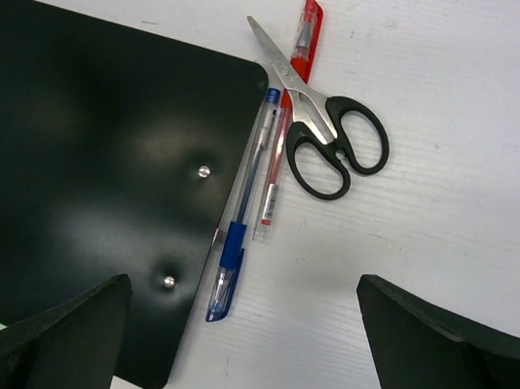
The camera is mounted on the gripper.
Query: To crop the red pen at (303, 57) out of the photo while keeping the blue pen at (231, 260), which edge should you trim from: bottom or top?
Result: top
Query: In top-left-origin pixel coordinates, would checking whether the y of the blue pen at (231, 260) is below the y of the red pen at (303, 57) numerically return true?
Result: no
